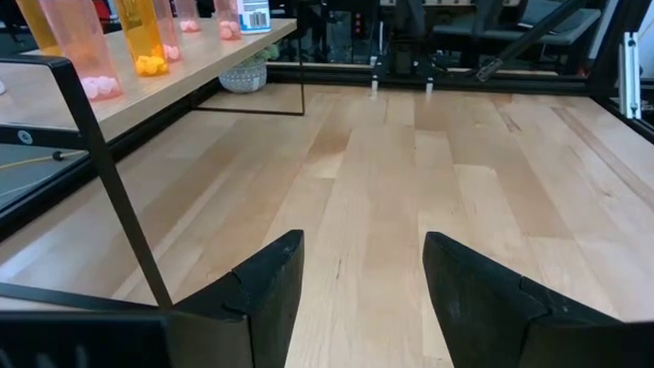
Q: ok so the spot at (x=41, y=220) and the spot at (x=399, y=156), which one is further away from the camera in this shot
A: the spot at (x=399, y=156)
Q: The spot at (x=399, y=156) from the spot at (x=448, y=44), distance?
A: ~64 cm
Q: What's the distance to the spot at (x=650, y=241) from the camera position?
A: ~31 cm
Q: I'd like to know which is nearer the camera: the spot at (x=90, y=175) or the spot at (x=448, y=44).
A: the spot at (x=90, y=175)
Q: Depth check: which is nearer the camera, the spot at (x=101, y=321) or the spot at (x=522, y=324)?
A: the spot at (x=101, y=321)
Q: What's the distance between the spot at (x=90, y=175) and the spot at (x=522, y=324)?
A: ~49 cm
